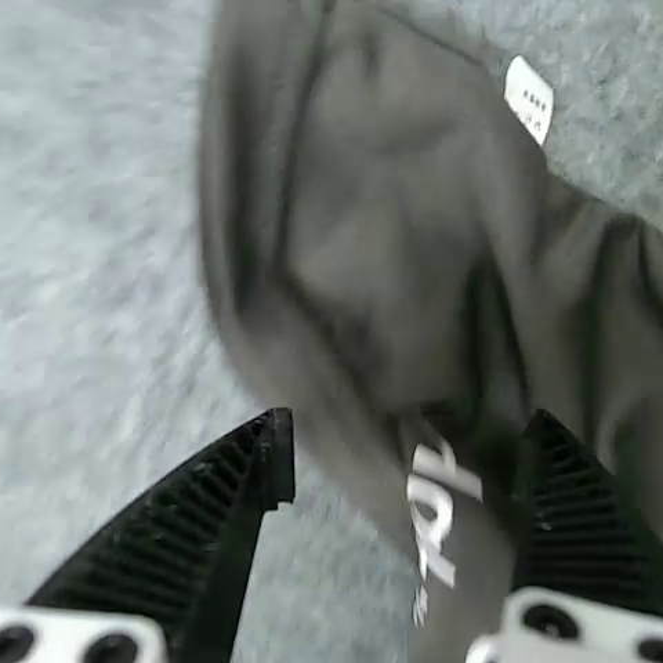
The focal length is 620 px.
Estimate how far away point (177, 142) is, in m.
0.135
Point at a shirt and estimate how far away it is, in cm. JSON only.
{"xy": [442, 276], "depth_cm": 13.9}
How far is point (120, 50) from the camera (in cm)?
13.0
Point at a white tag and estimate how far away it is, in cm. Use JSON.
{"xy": [528, 97], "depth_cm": 13.4}
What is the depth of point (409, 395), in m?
0.147
